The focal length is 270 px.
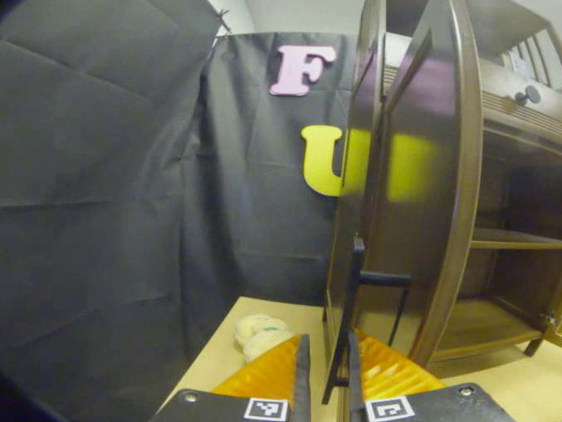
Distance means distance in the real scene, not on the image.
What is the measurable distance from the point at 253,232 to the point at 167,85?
746mm

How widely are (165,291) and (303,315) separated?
524 mm

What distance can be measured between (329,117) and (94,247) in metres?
1.030

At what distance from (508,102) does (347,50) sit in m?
0.972

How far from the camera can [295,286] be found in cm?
103.4

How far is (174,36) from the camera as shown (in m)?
0.808

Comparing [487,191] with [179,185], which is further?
[179,185]

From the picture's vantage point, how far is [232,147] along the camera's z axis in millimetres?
1048

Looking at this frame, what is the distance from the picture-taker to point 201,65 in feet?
3.383

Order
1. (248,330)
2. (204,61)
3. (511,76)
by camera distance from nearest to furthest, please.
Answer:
(511,76) < (248,330) < (204,61)

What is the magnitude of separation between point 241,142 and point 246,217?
13.70 inches

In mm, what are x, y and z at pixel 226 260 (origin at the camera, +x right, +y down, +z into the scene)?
(-225, 226, 1046)

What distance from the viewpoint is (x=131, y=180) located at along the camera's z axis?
783mm

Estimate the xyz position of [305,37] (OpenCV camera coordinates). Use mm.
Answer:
(89, -970, 1050)

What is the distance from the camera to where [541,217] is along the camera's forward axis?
1.494 feet

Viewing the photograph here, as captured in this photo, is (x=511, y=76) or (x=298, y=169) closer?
(x=511, y=76)

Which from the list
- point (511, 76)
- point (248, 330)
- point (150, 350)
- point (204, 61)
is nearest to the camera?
point (511, 76)

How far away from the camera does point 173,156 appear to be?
968mm

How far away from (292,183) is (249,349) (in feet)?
2.387

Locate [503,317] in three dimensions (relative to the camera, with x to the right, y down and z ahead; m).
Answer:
(0.592, 0.351, 0.480)

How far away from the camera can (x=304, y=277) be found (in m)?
1.033

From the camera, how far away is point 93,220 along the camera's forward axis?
650 millimetres
